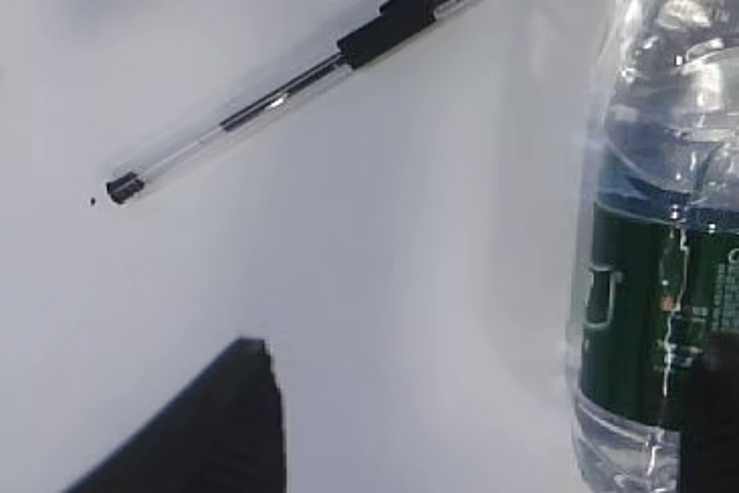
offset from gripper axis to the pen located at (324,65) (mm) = left 44; down 26
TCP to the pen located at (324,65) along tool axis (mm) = 187
